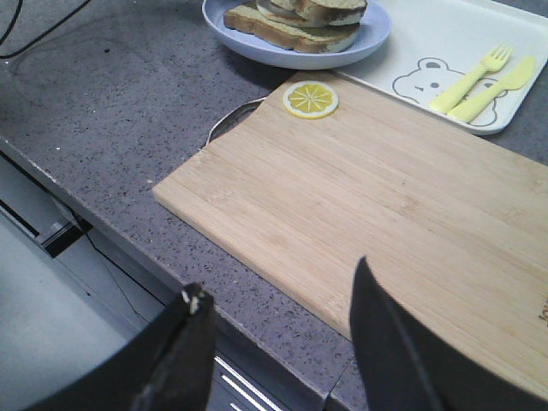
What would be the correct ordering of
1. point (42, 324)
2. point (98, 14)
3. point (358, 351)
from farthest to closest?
point (42, 324), point (98, 14), point (358, 351)

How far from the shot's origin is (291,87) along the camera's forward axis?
452 millimetres

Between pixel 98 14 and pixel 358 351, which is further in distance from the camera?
pixel 98 14

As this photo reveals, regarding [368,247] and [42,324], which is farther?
[42,324]

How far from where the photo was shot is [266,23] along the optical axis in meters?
0.486

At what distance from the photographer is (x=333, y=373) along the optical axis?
11.26 inches

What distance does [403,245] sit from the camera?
1.085ft

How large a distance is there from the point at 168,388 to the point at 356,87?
1.402 ft

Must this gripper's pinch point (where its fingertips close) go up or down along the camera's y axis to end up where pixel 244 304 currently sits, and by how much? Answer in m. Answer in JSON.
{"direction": "down", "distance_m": 0.050}

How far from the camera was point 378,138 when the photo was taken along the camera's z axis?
407 millimetres

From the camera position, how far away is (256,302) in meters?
0.318

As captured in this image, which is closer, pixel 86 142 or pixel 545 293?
pixel 545 293

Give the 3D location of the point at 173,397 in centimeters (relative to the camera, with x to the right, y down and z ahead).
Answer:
(-1.6, 3.4, 7.1)

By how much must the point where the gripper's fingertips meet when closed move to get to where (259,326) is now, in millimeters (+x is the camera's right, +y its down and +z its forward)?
(-11, 63, 190)

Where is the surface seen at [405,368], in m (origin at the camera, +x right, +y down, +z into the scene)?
(0.023, 0.030, 0.073)

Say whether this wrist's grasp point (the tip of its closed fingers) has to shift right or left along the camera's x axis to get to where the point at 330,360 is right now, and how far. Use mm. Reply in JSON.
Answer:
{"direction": "right", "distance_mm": 37}

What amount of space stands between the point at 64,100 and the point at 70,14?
0.186 metres

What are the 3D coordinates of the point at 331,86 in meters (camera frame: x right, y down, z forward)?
(0.065, -0.118, 0.457)

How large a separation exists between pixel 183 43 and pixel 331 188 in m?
0.305

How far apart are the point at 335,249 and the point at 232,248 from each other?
0.081m

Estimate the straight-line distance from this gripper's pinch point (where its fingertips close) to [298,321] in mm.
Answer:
202

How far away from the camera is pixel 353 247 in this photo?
330 mm

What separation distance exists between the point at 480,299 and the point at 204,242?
21.3cm

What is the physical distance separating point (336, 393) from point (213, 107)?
1.015ft

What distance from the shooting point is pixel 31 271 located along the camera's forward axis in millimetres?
1277

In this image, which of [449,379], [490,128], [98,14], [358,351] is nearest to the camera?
[449,379]

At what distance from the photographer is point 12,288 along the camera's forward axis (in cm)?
124.7
